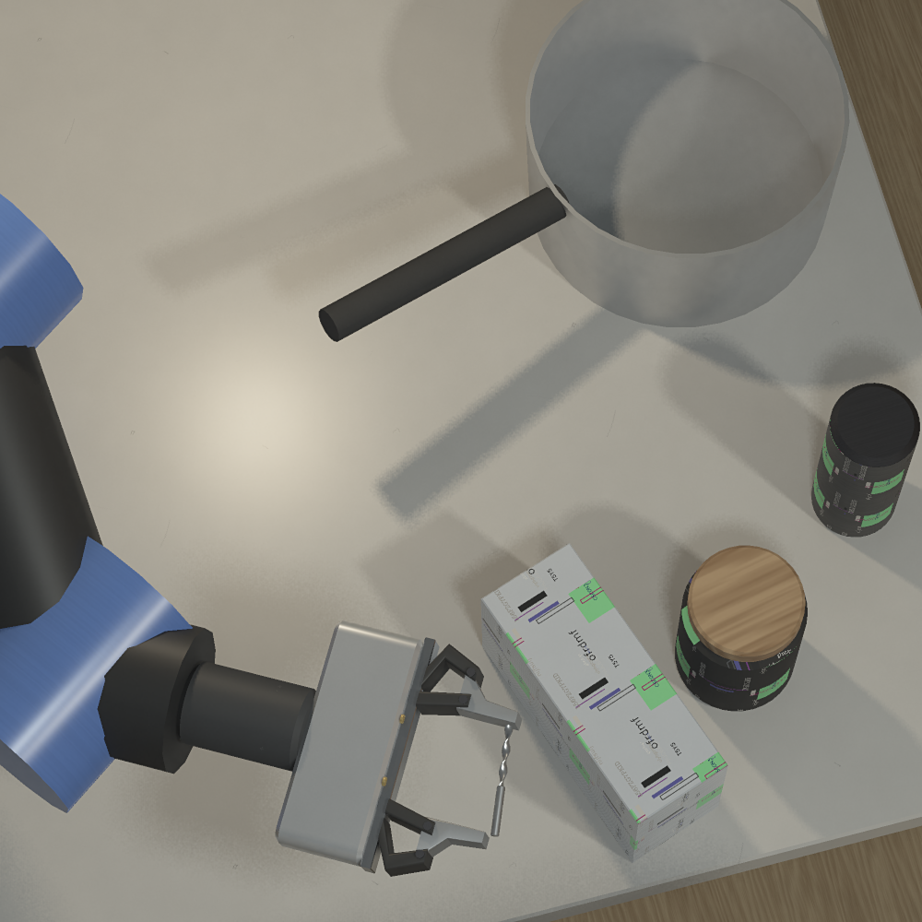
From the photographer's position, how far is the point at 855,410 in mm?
1858

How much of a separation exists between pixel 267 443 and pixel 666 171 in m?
0.32

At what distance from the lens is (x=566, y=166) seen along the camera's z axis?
81.09 inches

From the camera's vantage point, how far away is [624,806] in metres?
1.82

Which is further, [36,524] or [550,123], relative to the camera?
[550,123]

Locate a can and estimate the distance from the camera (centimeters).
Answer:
[865, 459], 184.8 centimeters

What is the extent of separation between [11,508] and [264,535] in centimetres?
35.3

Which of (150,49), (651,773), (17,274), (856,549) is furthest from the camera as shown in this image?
(150,49)

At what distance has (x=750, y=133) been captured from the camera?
206.6cm

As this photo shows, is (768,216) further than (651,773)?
Yes

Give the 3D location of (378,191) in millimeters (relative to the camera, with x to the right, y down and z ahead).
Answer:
(-54, -176, 2060)

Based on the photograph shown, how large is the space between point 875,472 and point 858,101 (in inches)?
38.41

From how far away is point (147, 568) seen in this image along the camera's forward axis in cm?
197.2

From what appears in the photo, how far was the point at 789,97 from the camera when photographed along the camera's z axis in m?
2.06

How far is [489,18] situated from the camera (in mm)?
2103

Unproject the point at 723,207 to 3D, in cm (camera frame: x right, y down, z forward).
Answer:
(17.0, -16.4, 204.8)

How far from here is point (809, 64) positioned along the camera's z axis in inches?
78.85

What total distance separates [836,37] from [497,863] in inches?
44.44
